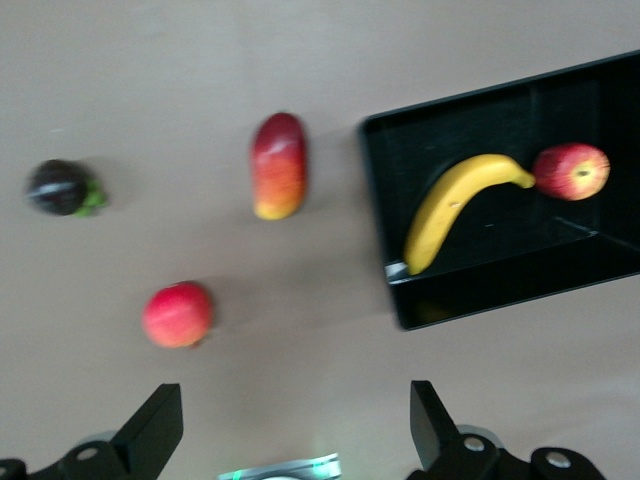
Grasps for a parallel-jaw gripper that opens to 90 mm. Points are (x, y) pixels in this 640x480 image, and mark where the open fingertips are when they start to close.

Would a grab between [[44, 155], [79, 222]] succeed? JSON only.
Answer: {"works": true}

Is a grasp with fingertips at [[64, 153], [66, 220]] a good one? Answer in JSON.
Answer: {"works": true}

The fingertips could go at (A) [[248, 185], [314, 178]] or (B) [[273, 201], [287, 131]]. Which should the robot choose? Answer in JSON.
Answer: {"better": "A", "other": "too_narrow"}

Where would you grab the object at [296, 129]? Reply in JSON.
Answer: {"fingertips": [[244, 168], [315, 165]]}

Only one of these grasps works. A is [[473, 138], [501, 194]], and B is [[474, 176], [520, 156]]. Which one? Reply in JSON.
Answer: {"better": "A", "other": "too_narrow"}

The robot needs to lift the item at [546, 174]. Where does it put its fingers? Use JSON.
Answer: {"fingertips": [[479, 142], [505, 192]]}

